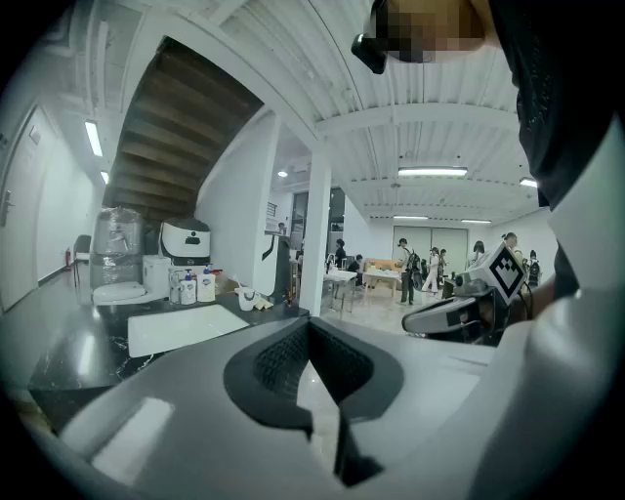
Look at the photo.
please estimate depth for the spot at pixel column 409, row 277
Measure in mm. 3188 millimetres
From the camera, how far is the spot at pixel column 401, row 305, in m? 3.160 metres
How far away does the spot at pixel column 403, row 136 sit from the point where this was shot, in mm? 1686 millimetres
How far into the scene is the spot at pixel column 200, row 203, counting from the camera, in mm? 2065 millimetres
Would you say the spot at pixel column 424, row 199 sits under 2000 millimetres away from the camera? no
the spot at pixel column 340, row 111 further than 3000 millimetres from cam no
